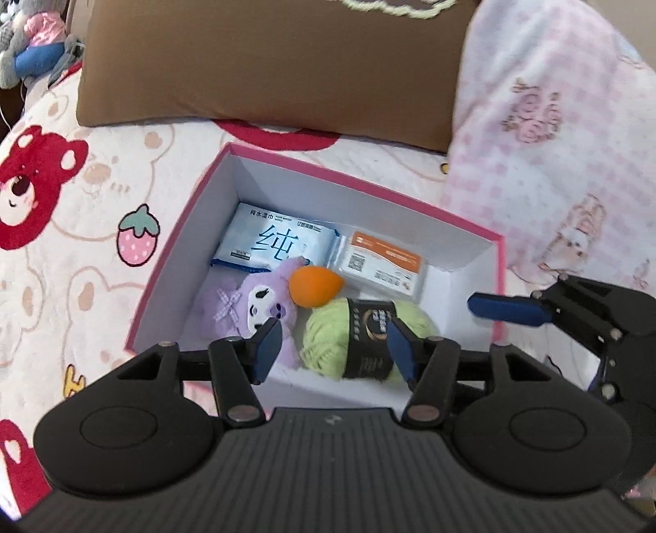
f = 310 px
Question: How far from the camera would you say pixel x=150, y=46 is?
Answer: Approximately 27.8 cm.

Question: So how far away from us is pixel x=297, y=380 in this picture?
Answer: Approximately 28.9 cm.

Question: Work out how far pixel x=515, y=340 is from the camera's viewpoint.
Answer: Approximately 34.3 cm.

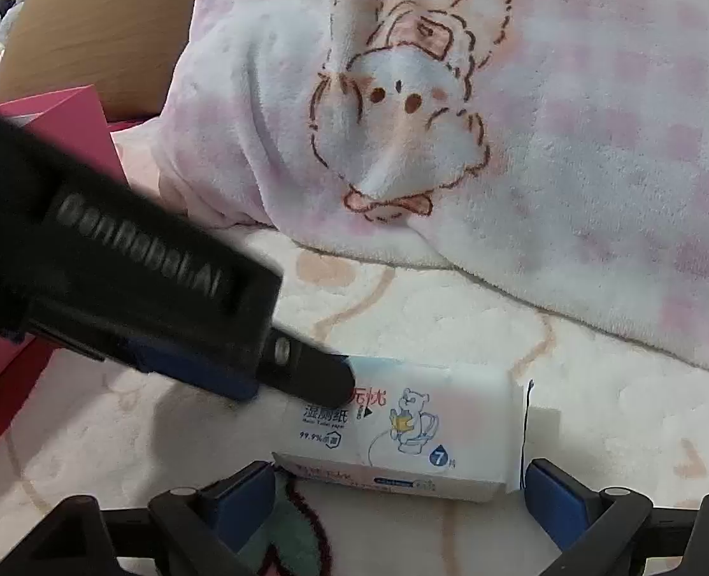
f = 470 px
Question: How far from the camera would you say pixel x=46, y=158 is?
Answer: Approximately 6.2 cm.

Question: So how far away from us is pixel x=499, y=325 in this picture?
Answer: Approximately 19.3 cm.

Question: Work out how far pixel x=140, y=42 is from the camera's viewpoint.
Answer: Approximately 40.0 cm.

